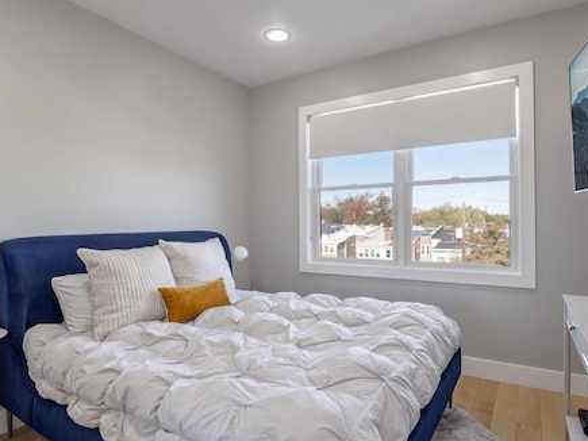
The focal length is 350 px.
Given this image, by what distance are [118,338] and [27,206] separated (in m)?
1.10

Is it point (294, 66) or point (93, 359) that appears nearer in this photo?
point (93, 359)

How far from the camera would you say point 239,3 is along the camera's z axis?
2472 millimetres

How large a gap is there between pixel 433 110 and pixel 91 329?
9.52ft

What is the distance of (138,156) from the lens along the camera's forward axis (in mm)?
2918

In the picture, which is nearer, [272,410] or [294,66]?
[272,410]

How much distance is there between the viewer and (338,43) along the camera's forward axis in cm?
298

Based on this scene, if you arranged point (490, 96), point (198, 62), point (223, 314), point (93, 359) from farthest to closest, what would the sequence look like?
point (198, 62)
point (490, 96)
point (223, 314)
point (93, 359)

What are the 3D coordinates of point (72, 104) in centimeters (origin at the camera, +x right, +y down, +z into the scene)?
(-151, -79, 253)

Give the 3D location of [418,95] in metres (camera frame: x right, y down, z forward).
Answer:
(1.06, -1.06, 2.97)

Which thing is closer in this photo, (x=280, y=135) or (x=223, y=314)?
(x=223, y=314)

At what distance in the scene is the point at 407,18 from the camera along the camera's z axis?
8.46 ft

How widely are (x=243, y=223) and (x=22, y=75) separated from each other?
2198mm

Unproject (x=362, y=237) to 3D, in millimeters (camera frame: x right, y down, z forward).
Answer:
(675, 165, 3395)

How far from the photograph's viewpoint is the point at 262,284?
3914 millimetres

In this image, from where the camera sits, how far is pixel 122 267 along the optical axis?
2.19 metres

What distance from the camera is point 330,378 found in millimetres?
1302

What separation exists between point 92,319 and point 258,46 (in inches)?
95.2

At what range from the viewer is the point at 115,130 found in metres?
2.77

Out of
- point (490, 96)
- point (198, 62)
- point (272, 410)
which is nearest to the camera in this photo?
point (272, 410)

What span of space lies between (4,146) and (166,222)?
47.4 inches

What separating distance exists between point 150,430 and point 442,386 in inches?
53.8

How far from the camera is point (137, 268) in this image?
224 cm
